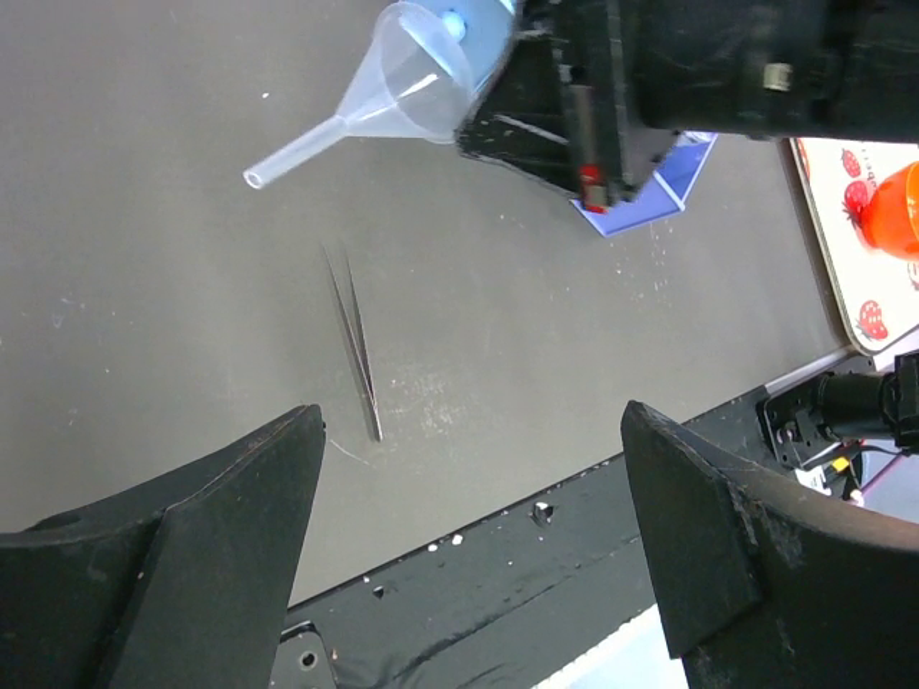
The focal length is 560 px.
Measured from the camera, the funnel is 9.7 inches away.
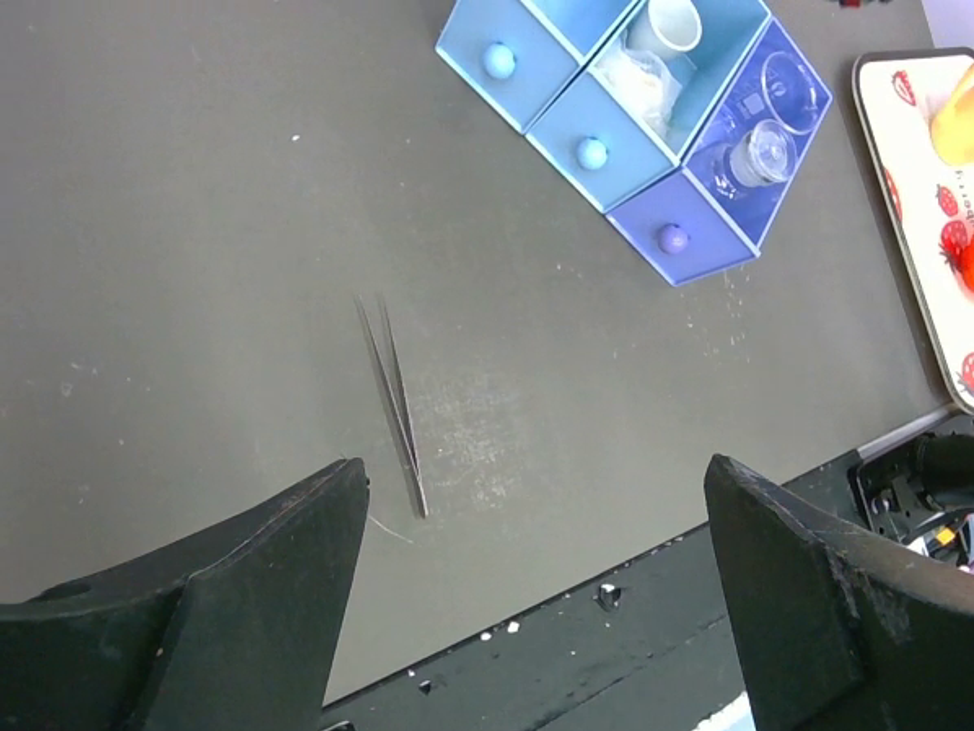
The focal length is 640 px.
Measured from the camera, the round knob near (497, 57) is 13.9 inches away.
